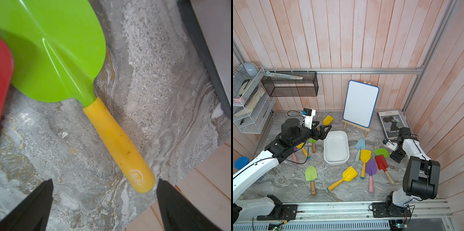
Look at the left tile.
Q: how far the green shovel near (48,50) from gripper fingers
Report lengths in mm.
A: 102mm
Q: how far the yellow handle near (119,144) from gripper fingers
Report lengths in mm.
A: 33mm
